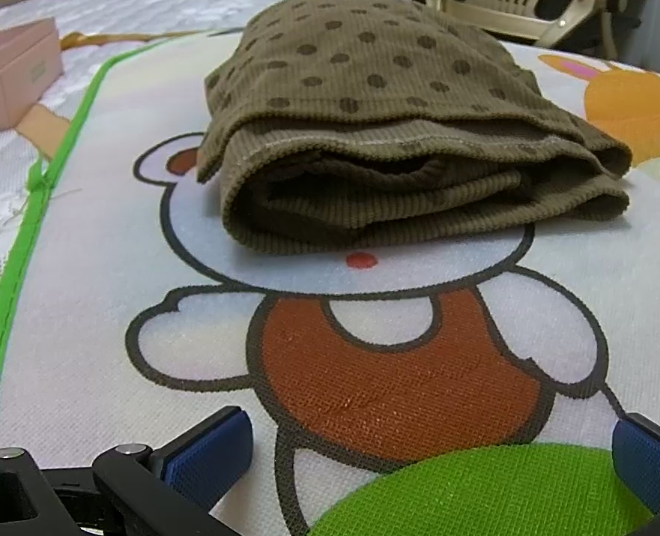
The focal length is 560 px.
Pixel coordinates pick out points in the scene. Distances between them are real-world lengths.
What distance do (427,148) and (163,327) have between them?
121 mm

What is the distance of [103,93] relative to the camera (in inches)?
17.36

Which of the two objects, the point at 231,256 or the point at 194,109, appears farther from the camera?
the point at 194,109

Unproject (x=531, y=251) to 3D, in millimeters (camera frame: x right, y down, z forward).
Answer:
(82, -7, 223)

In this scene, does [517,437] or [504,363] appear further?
[504,363]

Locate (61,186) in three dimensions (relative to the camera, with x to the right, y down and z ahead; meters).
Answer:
(-0.156, -0.047, 0.298)

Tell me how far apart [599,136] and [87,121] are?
0.346 metres

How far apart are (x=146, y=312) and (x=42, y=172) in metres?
0.168

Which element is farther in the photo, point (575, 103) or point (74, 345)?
point (575, 103)

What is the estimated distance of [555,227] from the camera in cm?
23.8

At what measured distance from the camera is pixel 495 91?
0.262m

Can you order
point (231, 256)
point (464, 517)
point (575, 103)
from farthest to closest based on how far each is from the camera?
point (575, 103) > point (231, 256) > point (464, 517)

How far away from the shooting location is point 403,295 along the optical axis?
20.1 centimetres

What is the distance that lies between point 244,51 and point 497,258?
0.586 ft

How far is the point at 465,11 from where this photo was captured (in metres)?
1.247

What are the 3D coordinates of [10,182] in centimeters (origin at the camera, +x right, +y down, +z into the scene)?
(-21.3, -5.7, 32.9)

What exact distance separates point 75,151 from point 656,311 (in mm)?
341

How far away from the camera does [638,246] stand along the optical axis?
0.226m

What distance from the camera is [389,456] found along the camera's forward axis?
0.478ft

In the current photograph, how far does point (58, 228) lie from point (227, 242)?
0.312 ft

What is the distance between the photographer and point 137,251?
23.4 cm

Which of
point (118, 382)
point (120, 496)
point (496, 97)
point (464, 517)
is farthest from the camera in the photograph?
point (496, 97)

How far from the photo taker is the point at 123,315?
198 millimetres
